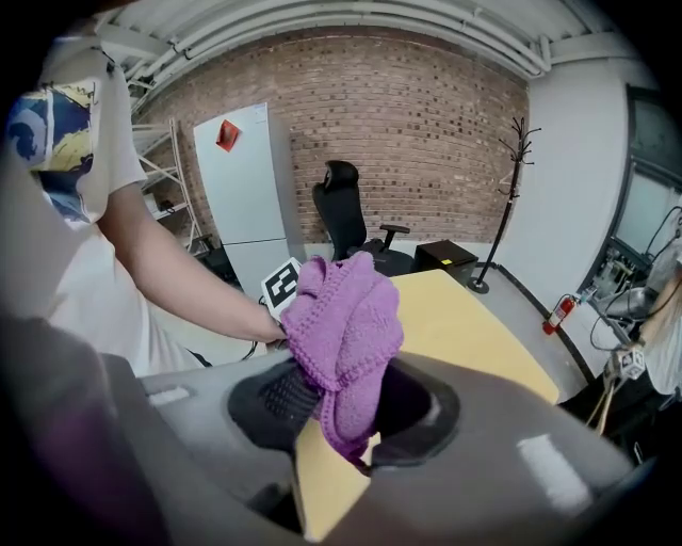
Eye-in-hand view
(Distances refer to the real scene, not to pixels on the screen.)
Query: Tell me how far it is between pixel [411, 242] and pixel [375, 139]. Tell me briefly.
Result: About 109.0 centimetres.
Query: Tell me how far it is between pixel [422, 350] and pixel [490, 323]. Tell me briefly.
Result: About 26.6 centimetres.
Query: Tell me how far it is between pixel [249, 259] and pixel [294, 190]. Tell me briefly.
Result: About 71.3 centimetres.
